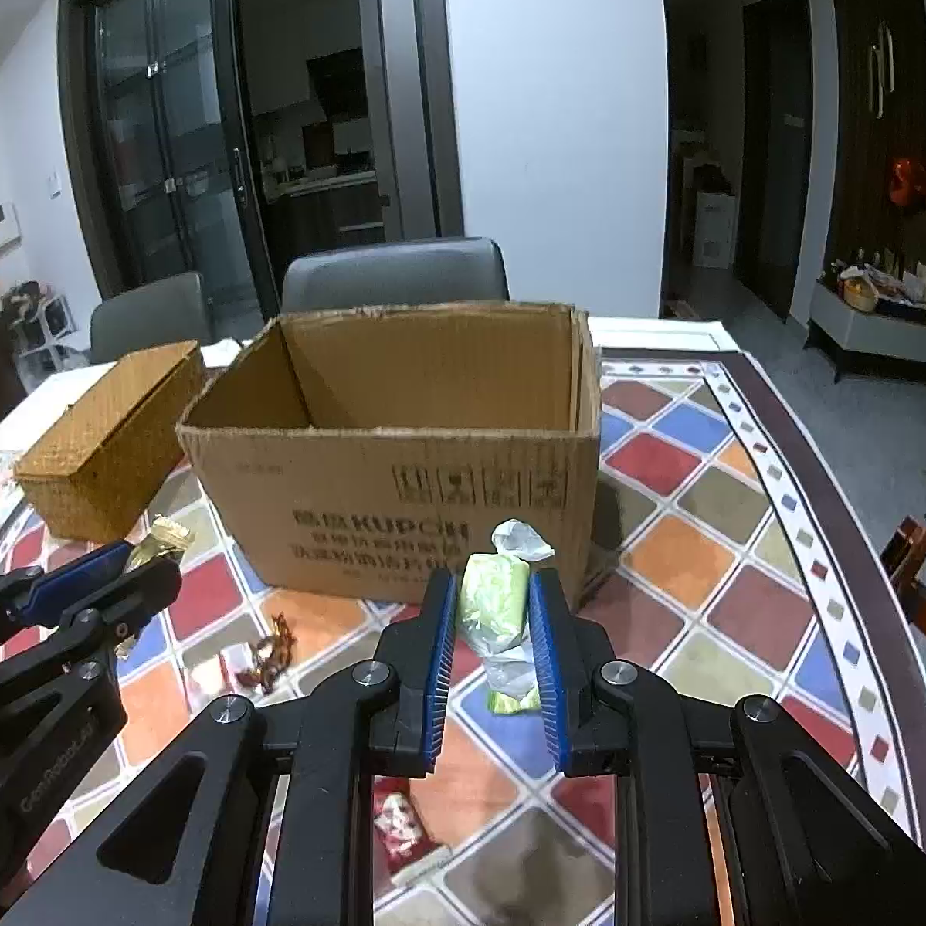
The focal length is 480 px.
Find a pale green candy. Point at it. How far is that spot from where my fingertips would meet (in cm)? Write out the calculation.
Where the fingertips would meet: at (496, 585), depth ≈ 12.9 cm
Pale green candy: at (491, 596), depth ≈ 11.6 cm
Forward = object depth − fingertip depth = 11.6 − 12.9 = -1.3 cm
Right of the fingertips ≈ -0.1 cm
Down from the fingertips ≈ -0.1 cm
Total distance = √(forward² + right² + down²) = √((-1.3)² + (-0.1)² + (-0.1)²) = 1.3 cm
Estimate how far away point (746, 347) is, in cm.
211.5
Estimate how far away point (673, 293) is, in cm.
269.5
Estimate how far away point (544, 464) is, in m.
0.207
